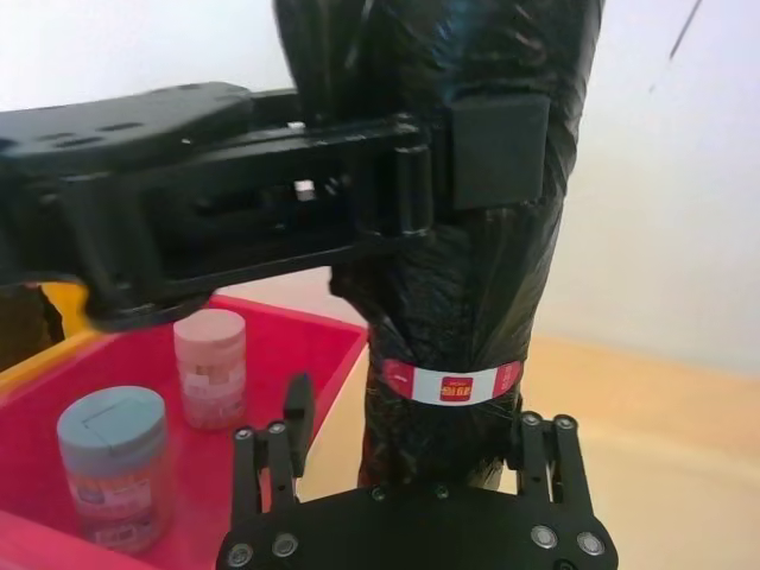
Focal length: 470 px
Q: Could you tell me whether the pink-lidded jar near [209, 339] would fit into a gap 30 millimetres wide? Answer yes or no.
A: no
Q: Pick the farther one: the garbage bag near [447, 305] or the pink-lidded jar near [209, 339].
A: the pink-lidded jar
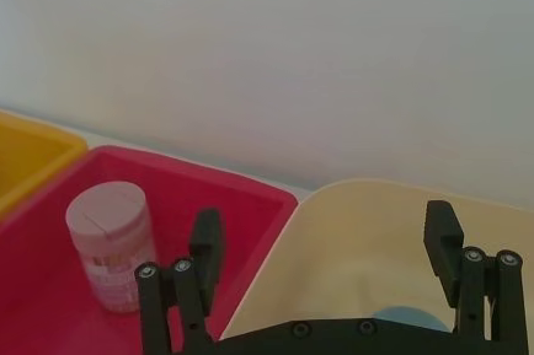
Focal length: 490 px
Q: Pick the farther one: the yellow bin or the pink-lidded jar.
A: the yellow bin
